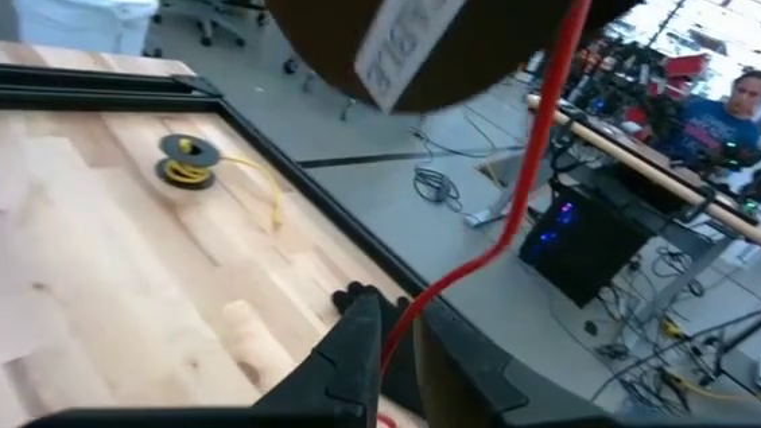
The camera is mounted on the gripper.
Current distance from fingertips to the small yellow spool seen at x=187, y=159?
17.4 inches
